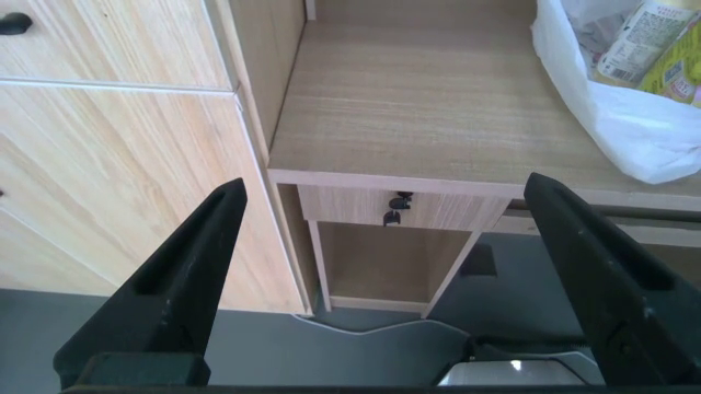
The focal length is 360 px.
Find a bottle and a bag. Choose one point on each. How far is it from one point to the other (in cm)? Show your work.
Bottle: at (655, 23), depth ~ 43.0 cm
Bag: at (641, 126), depth ~ 38.7 cm
Offset across the image ~ 14.2 cm
Depth offset = 43.0 - 38.7 = 4.3 cm
Straight-line distance = sqrt(offset across the image**2 + depth offset**2) = sqrt(14.2**2 + 4.3**2) = 14.8 cm
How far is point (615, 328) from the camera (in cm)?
8.5
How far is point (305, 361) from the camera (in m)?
0.96
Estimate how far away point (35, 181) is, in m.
0.50
